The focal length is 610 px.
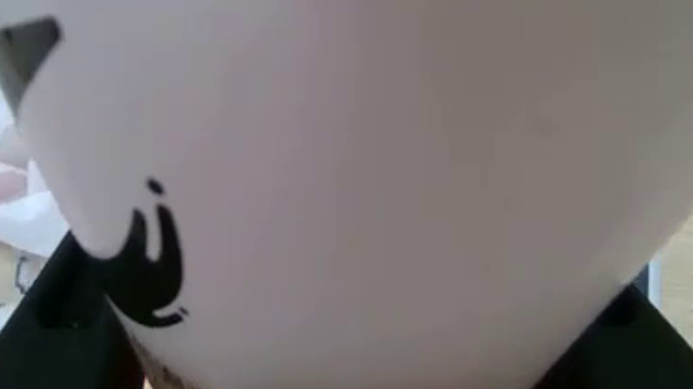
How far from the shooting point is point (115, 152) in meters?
0.05

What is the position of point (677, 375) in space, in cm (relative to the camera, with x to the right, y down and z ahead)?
(3.9, 2.2, 7.9)

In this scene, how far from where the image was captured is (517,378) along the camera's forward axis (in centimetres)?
7.9

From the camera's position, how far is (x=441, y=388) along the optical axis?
74 mm

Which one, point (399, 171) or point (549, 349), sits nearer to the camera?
point (399, 171)

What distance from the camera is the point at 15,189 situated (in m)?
0.34

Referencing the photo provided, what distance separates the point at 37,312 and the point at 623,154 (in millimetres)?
72

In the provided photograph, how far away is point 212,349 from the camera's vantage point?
0.227 feet

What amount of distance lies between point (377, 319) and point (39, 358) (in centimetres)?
4.3

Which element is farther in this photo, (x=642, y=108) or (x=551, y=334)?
(x=551, y=334)

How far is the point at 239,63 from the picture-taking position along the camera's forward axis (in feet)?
0.15

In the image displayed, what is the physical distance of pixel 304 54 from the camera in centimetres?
4.5

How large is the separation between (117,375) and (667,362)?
2.72 inches

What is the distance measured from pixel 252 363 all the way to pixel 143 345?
0.64 inches

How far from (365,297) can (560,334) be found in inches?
1.08

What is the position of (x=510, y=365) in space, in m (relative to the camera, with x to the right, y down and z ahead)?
(0.019, 0.020, 0.076)

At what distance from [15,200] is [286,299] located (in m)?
0.33

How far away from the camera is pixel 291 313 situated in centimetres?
6.3

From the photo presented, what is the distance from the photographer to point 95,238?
0.06m

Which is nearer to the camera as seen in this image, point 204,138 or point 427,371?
point 204,138

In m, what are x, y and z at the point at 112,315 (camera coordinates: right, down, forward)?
(-0.032, 0.016, 0.079)
